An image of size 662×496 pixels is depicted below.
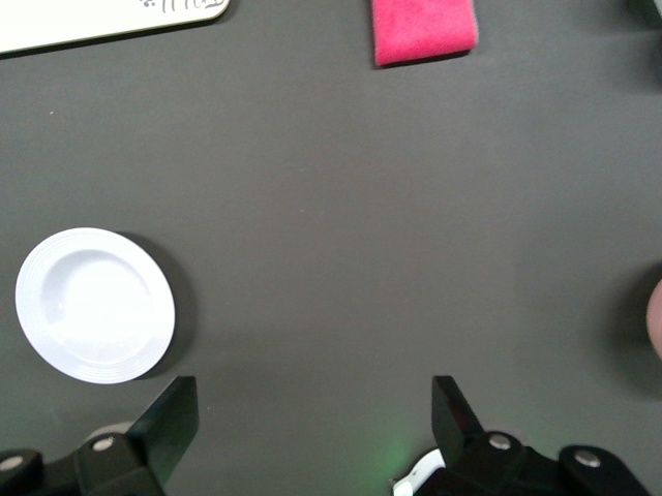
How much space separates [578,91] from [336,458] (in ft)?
1.975

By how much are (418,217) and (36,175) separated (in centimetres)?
52.5

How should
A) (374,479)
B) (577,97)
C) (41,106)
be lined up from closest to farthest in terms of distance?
(577,97), (41,106), (374,479)

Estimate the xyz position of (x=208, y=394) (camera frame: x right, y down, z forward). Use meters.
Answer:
(-0.186, 0.215, 0.591)

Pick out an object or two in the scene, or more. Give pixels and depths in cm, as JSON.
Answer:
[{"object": "plate", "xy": [95, 304], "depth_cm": 56.6}]

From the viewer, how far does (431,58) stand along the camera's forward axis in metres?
0.493

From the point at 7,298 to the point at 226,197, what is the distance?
1.204ft

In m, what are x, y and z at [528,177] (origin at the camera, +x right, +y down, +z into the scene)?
(0.250, -0.093, 0.513)

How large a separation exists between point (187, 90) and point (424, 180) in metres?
0.328

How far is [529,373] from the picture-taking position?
0.561 meters

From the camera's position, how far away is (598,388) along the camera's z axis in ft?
1.835

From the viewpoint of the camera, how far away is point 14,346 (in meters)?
0.596

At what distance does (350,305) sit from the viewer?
1.823ft

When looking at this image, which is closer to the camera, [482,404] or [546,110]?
[546,110]

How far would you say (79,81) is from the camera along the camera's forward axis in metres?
0.519

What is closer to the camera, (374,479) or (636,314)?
(636,314)

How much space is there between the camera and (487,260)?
1.756ft

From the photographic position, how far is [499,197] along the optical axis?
0.520 meters
